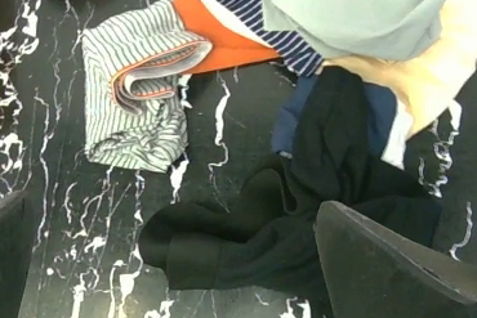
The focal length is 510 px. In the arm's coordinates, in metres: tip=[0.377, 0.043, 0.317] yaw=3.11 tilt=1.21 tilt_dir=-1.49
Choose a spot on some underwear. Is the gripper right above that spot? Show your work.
Underwear: at (170, 256)
Spot straight below the gripper: (270, 273)
Offset right in the picture: about -0.069 m
Offset up in the picture: about 0.012 m
Picture right, in the arm's axes = (cos(yaw), sin(yaw)) = (cos(3.11), sin(3.11)) = (-1.000, 0.032)
Picture up, in the arm's axes = (-sin(yaw), cos(yaw)) = (-0.032, -1.000)
Move = offset right * picture right + offset up * picture up = -0.069 * (-1.000, 0.032) + 0.012 * (-0.032, -1.000) = (0.069, -0.014) m
Target = tip + move = (0.377, 0.043) + (0.069, -0.014) = (0.446, 0.029) m
Length of the move = sqrt(0.069^2 + (-0.014)^2) = 0.070 m
Lined up (within 0.02 m)? 0.070 >= 0.02, so no
